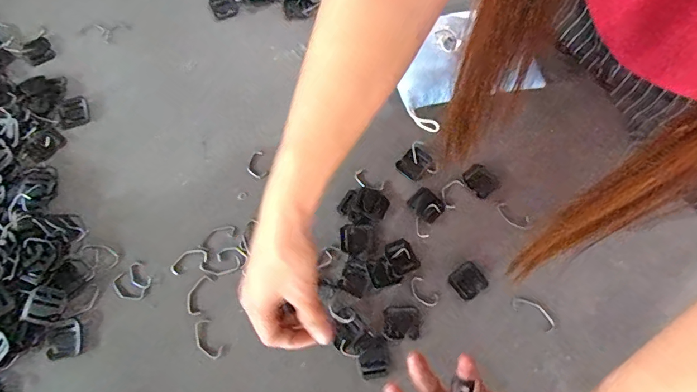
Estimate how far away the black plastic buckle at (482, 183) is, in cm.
46.7
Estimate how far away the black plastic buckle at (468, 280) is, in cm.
42.9
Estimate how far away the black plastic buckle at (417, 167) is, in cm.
47.3
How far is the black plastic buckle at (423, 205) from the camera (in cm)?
45.6
